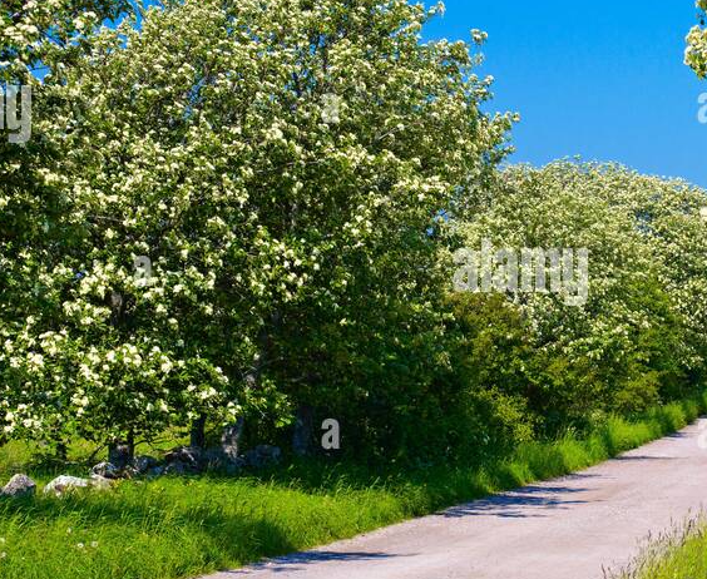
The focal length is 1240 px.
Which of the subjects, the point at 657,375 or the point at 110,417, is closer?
the point at 110,417

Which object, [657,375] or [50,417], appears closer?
[50,417]

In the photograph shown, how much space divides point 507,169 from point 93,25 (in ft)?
145

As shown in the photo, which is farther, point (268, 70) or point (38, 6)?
point (268, 70)

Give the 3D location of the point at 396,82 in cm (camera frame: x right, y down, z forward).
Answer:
(105, -488, 2959)

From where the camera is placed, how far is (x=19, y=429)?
18.2 m

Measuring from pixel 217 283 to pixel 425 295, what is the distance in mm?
8192

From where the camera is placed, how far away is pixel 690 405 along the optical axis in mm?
61058

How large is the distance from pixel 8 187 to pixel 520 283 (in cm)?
2418

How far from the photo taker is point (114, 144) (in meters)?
24.1

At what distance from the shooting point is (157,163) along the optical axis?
23.6m

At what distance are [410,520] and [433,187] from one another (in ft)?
23.9

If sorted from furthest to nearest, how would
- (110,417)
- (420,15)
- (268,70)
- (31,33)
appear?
(420,15)
(268,70)
(110,417)
(31,33)

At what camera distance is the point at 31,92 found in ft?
59.6

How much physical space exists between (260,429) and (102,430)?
6.57 metres

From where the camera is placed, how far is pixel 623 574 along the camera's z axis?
14.1 meters

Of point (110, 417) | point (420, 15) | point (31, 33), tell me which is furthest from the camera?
point (420, 15)

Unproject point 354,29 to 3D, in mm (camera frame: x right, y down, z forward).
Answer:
(62, -6435, 31321)

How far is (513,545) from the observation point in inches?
802

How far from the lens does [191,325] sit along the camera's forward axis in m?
23.9

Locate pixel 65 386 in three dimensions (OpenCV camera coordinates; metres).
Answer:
(-4.25, 1.47, 19.33)

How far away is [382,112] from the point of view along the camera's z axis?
29.6 meters

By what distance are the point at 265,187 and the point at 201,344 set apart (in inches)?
145
